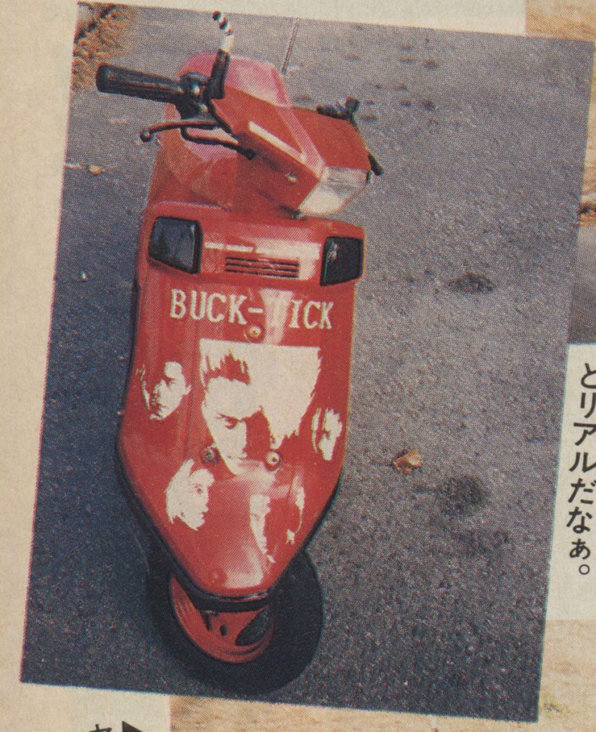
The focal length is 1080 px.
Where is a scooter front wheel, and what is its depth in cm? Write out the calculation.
Location: (244, 632)
Endpoints: (156, 620), (319, 637)
Span in pixels = √((319 - 156)² + (637 - 620)²) = 164 px
True span ≈ 28.0 cm
Distance from the camera = focal length · true span / span in pixels = 1080 · 28.0 / 164 = 184.4 cm
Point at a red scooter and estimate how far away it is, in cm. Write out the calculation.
Location: (240, 356)
Endpoints: (230, 28), (235, 689)
Span in pixels = √((235 - 230)² + (689 - 28)²) = 661 px
True span ≈ 99.7 cm
Distance from the camera = focal length · true span / span in pixels = 1080 · 99.7 / 661 = 162.9 cm
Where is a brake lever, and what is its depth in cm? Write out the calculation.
Location: (179, 125)
Endpoints: (139, 134), (215, 119)
Span in pixels = √((215 - 139)² + (134 - 119)²) = 77 px
True span ≈ 11.2 cm
Distance from the camera = focal length · true span / span in pixels = 1080 · 11.2 / 77 = 157.1 cm
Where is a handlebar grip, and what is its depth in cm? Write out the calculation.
Location: (139, 84)
Endpoints: (96, 75), (184, 94)
Span in pixels = √((184 - 96)² + (94 - 75)²) = 90 px
True span ≈ 12.5 cm
Distance from the camera = focal length · true span / span in pixels = 1080 · 12.5 / 90 = 150.0 cm
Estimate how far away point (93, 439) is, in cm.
197.0
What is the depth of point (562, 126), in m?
2.033
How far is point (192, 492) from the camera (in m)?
1.631
